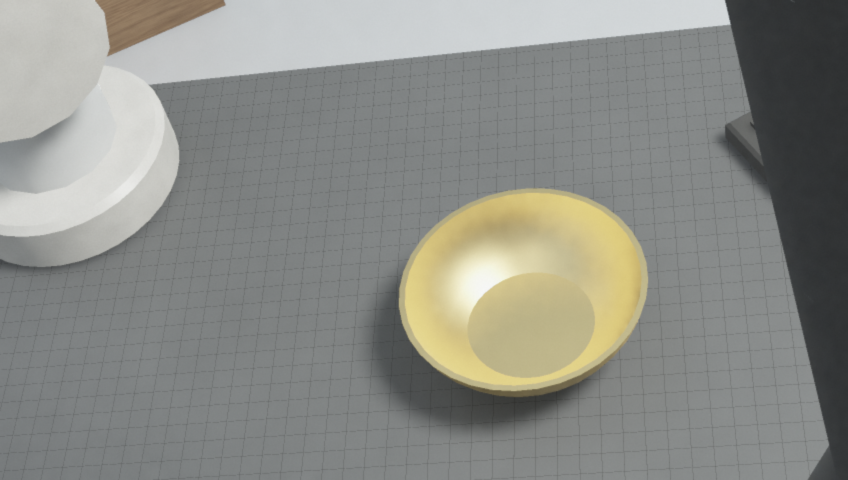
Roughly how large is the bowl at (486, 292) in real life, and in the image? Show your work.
Physical size ≈ 11.9 cm
Edges: (399, 292), (646, 292)
Size in pixels = 646 - 399 = 247 px
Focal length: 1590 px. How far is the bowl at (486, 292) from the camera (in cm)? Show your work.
Distance = focal length × physical size / size in pixels = 1590 × 11.9 / 247 = 76.6 cm
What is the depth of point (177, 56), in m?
1.923
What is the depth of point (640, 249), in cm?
76.4
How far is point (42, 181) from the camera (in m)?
0.859
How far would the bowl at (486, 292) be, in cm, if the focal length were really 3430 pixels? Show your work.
Distance = focal length × physical size / size in pixels = 3430 × 11.9 / 247 = 165.3 cm
